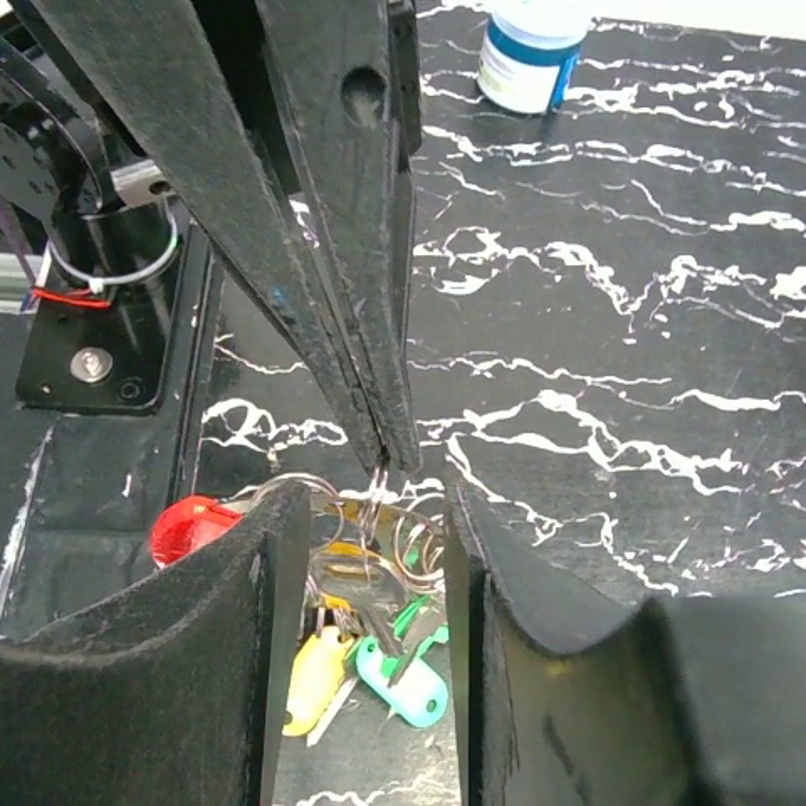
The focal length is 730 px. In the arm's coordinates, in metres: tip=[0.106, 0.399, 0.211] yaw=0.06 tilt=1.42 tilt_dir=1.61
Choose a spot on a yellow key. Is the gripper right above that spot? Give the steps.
Yellow key: at (318, 667)
Going straight down, the gripper lands at: (341, 680)
Gap right in the image ≈ -0.010 m
Gap up in the image ≈ 0.005 m
Image right, in the arm's axes = (cos(yaw), sin(yaw)) = (cos(0.06), sin(0.06)) = (0.998, 0.060)
Image up, in the arm's axes = (-sin(yaw), cos(yaw)) = (-0.060, 0.998)
Move = gap right × image right + gap up × image up = -0.010 × (0.998, 0.060) + 0.005 × (-0.060, 0.998) = (-0.010, 0.004) m
Target = tip + move = (0.106, 0.399) + (-0.010, 0.004) = (0.096, 0.403) m
Distance to move = √((-0.010)² + 0.004²) = 0.011 m
Lined up (within 0.02 m)? 0.011 < 0.02, so yes
